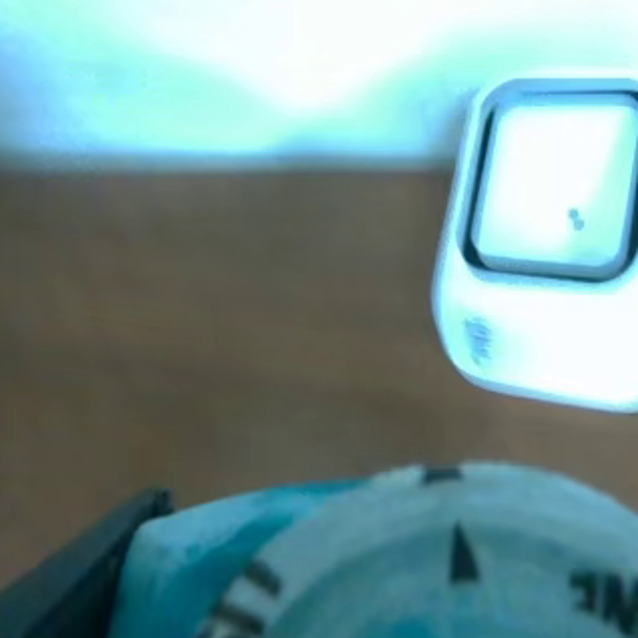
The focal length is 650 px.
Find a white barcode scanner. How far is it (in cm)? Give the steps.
Position in the image: (562, 199)
Opposite edges: (538, 397), (570, 74)
Span in pixels = √((570 − 538)² + (397 − 74)²) = 325 px
Real span ≈ 14.1 cm
Depth = focal length × real span ÷ span in pixels = 650 × 14.1 ÷ 325 = 28.2 cm
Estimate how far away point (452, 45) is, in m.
0.332
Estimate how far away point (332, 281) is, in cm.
37.8
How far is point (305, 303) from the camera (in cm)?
37.5
